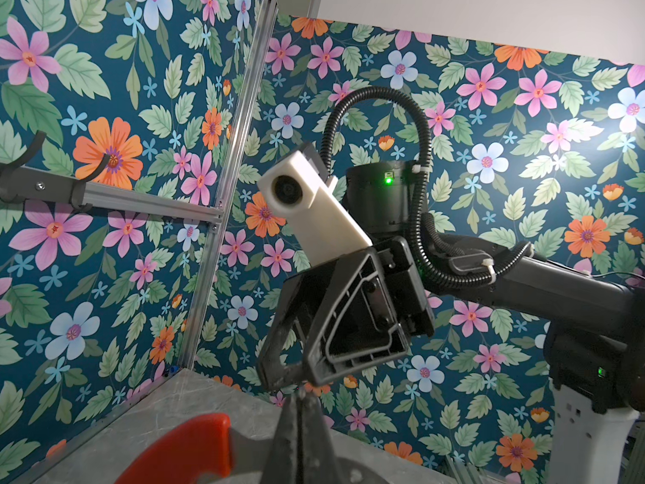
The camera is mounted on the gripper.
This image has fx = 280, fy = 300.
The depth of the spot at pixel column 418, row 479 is 61.7 cm.
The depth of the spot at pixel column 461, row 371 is 72.3 cm.
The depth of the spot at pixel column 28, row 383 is 36.7 cm.
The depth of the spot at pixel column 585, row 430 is 35.5 cm.
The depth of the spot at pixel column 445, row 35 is 75.0 cm.
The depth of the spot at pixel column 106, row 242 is 44.6 cm.
